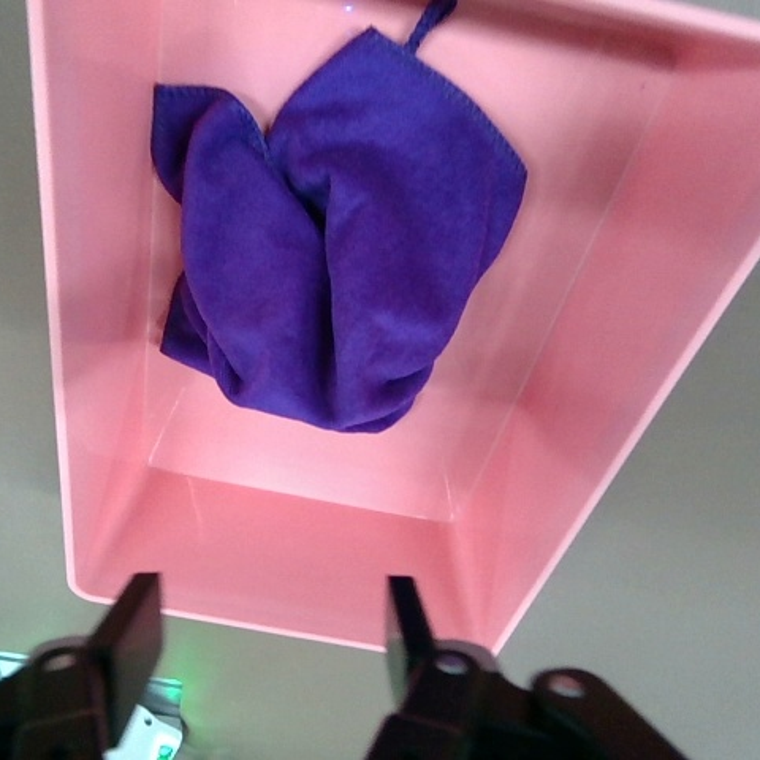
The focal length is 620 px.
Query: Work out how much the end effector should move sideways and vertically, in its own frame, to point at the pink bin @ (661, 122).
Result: right 16.3 cm / up 16.1 cm
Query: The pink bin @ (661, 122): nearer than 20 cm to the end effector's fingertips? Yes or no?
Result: no
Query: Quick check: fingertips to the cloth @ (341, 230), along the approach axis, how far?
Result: ~12.4 cm
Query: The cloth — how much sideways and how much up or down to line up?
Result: right 2.2 cm / up 11.4 cm
